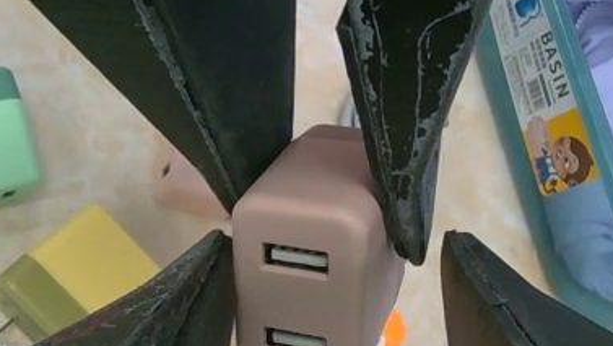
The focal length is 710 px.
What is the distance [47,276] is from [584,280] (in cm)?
28.7

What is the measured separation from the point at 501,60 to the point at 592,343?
1.161 feet

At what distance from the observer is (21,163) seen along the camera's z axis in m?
0.256

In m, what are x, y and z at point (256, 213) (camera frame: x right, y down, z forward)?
(-0.009, 0.007, 0.131)

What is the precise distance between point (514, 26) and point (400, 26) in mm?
331

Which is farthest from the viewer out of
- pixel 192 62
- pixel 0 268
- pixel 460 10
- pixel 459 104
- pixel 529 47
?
pixel 459 104

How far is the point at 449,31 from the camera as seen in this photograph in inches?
3.86

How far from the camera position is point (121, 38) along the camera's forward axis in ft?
0.384

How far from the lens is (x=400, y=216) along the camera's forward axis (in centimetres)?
13.4

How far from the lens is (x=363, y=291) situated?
0.133 metres

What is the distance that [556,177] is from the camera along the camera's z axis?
38.9 cm

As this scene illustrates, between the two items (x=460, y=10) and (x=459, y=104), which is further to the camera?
(x=459, y=104)

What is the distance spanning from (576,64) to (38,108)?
260mm

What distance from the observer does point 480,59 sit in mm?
441

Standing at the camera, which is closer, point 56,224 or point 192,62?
point 192,62

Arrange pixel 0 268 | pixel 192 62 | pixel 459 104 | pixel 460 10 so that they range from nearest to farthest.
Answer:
pixel 460 10
pixel 192 62
pixel 0 268
pixel 459 104

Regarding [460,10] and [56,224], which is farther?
[56,224]

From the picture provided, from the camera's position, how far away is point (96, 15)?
0.376ft

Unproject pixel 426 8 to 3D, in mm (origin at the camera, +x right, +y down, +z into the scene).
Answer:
(17, -23, 96)

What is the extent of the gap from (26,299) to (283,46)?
14.6cm

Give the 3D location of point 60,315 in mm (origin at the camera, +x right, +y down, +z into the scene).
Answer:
(-82, 48, 246)

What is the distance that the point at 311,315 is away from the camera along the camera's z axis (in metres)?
0.137

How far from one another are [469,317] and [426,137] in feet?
0.100
